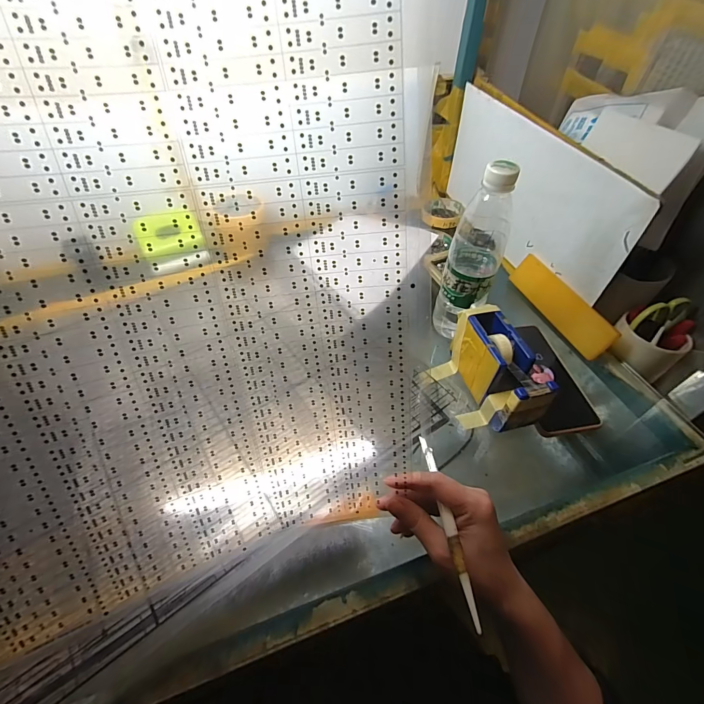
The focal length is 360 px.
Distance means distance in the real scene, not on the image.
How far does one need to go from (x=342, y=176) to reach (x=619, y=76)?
2.067 ft

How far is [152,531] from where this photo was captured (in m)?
0.262

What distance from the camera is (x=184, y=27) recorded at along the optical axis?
174mm

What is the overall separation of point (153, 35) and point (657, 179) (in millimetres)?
549

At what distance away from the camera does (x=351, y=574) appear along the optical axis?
0.332 meters

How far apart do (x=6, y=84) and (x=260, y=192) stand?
0.398ft

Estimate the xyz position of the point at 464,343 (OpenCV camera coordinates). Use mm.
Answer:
(140, -11, 443)

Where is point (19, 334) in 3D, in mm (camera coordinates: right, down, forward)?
(-185, -10, 198)

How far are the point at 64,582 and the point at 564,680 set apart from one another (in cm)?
37.4

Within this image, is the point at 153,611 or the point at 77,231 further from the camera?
the point at 153,611

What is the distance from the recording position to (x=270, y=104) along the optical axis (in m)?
0.189

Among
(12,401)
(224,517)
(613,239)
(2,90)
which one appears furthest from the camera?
(613,239)

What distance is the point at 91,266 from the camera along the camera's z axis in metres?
0.202

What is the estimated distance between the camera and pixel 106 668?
0.935 ft

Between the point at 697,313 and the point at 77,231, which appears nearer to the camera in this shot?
the point at 77,231

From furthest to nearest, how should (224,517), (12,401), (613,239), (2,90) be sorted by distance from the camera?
(613,239), (224,517), (12,401), (2,90)

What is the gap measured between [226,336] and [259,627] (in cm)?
25.4

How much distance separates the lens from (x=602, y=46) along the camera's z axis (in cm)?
57.0

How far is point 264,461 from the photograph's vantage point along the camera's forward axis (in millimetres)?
281

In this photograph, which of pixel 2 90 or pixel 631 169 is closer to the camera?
pixel 2 90

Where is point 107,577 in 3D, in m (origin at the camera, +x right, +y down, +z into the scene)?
(-0.175, 0.162, 0.255)

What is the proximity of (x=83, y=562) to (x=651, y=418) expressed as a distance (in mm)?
623

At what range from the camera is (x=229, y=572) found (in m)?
0.324
